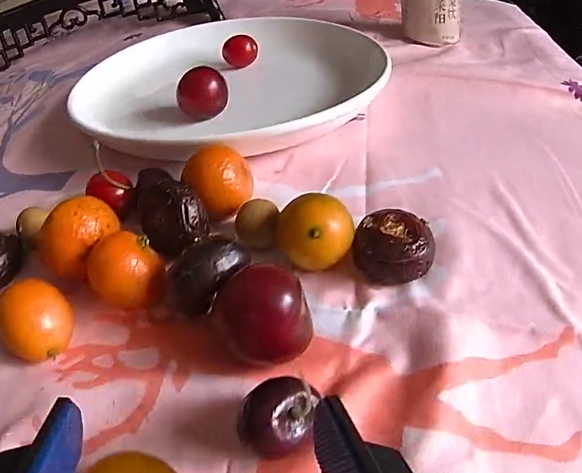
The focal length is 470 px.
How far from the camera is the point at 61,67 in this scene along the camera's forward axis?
50.1cm

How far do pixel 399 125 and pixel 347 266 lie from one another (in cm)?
14.5

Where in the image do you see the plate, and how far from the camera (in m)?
(329, 111), 0.272 m

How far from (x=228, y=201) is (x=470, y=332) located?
0.445 feet

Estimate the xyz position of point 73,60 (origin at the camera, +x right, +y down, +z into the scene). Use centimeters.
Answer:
(-26.4, -23.3, 52.2)

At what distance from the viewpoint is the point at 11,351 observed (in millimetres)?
180

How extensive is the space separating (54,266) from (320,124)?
17.1cm

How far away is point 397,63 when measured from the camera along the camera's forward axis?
16.00 inches

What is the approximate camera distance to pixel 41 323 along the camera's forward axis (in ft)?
0.58

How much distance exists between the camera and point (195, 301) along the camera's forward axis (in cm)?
18.8

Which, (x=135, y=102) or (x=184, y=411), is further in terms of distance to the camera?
(x=135, y=102)

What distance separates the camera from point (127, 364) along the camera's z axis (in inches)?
7.38

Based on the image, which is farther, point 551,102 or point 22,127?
point 22,127

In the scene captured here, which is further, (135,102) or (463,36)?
(463,36)

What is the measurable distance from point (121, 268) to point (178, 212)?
0.136ft

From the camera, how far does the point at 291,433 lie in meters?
0.14

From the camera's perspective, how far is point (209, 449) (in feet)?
0.52

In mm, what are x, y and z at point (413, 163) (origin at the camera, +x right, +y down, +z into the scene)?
(78, -47, 288)
